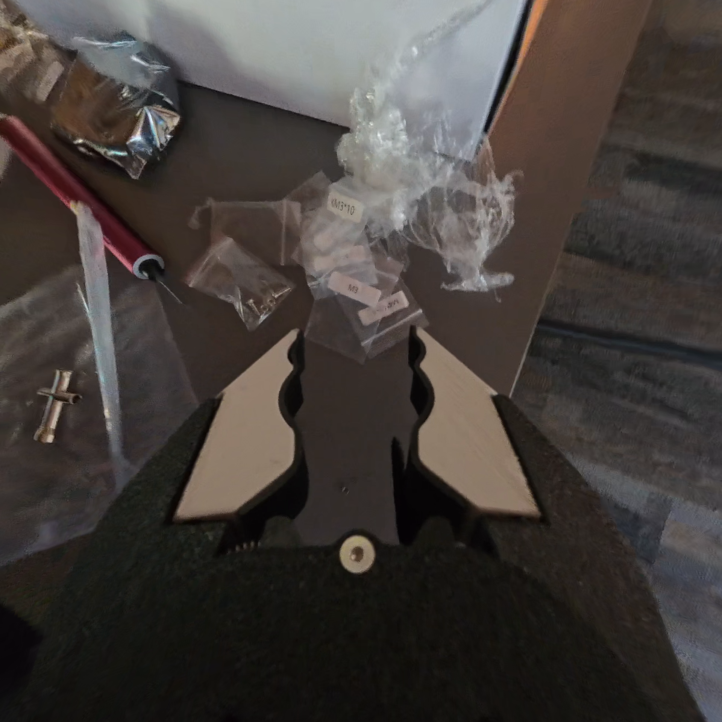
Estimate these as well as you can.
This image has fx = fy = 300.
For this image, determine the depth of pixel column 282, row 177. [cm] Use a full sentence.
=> Relative to the camera, pixel column 282, row 177 sits at a depth of 19.9 cm.
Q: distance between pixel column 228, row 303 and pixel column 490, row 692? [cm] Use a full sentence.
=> Taking depth into account, pixel column 228, row 303 and pixel column 490, row 692 are 20.1 cm apart.
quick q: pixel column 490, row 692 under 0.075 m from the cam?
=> Yes
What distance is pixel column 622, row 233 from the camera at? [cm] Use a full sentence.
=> The distance from the camera to pixel column 622, row 233 is 119.4 cm.
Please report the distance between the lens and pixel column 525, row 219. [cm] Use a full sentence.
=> The range from the camera to pixel column 525, row 219 is 17.7 cm.
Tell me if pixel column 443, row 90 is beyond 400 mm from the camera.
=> No
